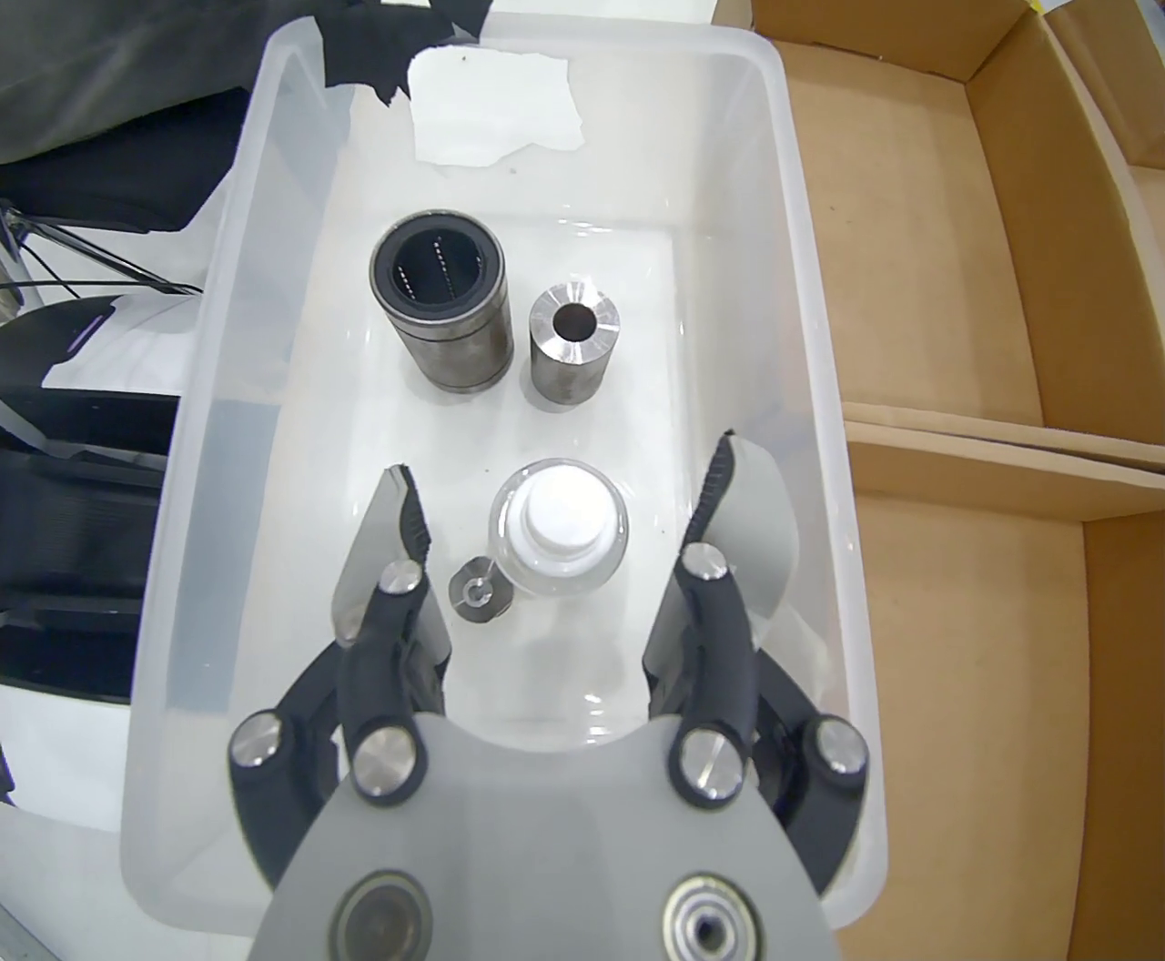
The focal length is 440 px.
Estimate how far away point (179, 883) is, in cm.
10.3
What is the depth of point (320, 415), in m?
0.22
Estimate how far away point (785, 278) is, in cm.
14.8
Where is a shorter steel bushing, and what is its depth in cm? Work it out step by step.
Position in the image: (574, 356)
Opposite edges: (530, 343), (616, 341)
Size in pixels = √((616 − 530)² + (343 − 341)²) = 86 px
Real size ≈ 3.6 cm
Depth = focal length × real size ÷ size in pixels = 440 × 3.6 ÷ 86 = 18.4 cm
